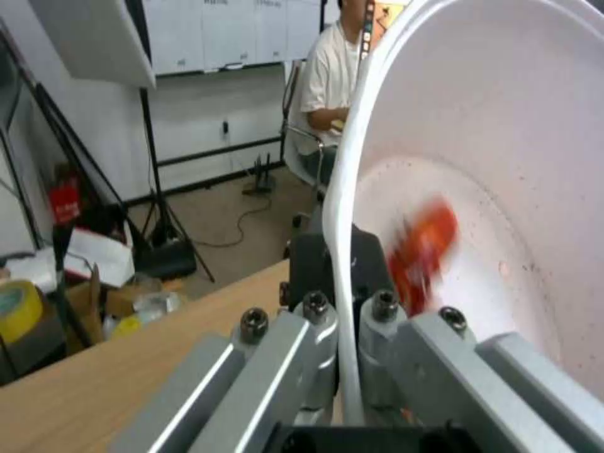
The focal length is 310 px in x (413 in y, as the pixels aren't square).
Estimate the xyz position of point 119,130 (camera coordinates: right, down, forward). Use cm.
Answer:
(-155.9, -63.1, 259.0)

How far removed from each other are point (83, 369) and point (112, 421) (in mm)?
111

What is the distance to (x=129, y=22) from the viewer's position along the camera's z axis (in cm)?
115.8

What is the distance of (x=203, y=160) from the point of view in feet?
9.801

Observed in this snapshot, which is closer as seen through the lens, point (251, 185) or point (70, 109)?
point (70, 109)

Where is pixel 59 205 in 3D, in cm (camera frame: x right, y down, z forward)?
(-165.4, -12.0, 205.4)

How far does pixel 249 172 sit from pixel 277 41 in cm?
102.4

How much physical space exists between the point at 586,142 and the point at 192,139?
3009mm

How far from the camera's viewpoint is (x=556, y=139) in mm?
202

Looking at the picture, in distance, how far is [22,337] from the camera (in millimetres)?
745

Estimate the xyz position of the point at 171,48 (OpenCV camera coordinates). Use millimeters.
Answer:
(-1020, -1059, 2367)

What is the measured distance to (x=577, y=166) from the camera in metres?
0.200

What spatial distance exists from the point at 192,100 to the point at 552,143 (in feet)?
9.611

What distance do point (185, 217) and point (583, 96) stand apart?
270.6 centimetres

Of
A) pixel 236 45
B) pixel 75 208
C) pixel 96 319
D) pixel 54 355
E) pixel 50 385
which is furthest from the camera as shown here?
pixel 236 45

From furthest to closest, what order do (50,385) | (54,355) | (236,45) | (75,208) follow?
(236,45)
(75,208)
(54,355)
(50,385)

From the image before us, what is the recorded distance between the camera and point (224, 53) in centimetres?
262.3

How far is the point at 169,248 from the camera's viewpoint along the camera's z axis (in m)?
2.049

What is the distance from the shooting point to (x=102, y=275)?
155.5 cm

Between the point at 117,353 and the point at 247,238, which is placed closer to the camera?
the point at 117,353

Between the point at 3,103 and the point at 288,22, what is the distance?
223.8 centimetres

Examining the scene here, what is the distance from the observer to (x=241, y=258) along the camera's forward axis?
2.246 m
